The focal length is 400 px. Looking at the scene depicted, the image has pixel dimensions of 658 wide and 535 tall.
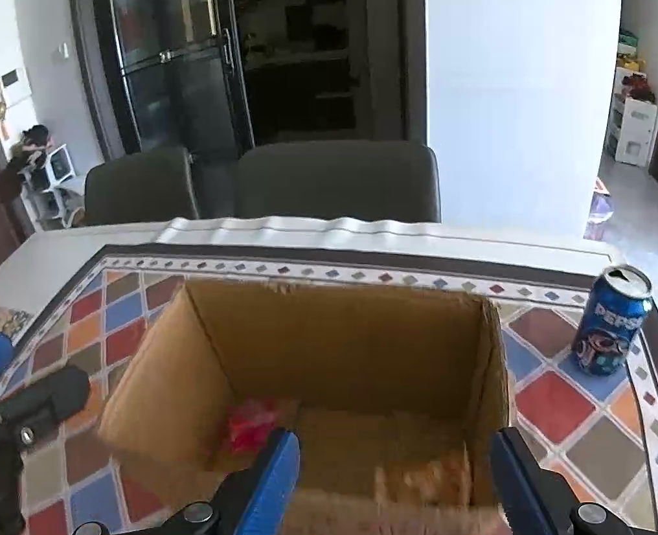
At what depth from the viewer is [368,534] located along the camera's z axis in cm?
17.0

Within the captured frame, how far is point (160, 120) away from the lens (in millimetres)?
1692

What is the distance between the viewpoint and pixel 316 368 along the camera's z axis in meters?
0.316

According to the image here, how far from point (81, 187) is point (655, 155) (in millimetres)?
3926

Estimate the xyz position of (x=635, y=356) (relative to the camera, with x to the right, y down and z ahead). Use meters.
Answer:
(0.338, 0.089, 0.339)

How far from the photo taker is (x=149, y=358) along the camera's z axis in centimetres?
25.4

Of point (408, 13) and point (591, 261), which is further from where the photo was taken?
point (408, 13)

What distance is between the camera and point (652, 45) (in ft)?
7.005

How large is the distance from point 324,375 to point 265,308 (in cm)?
7.8

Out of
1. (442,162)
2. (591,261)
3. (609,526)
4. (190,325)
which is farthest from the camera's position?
(442,162)

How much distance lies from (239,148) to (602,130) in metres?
1.370

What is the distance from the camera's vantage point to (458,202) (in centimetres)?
135.3

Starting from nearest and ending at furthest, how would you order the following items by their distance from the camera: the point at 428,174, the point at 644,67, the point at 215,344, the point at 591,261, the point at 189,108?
the point at 215,344
the point at 591,261
the point at 428,174
the point at 189,108
the point at 644,67

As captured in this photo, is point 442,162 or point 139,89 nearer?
point 442,162

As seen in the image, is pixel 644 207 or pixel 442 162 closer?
pixel 442 162

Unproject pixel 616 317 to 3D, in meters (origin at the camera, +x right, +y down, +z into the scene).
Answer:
(0.252, 0.037, 0.285)

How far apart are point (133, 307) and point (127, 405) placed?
1.206 feet

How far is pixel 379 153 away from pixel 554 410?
0.476 m

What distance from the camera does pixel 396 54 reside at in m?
1.278

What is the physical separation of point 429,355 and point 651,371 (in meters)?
0.285

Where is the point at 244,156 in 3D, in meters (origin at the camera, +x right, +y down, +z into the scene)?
(-0.159, -0.206, 0.711)

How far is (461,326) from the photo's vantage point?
255mm

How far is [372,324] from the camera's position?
0.899 ft
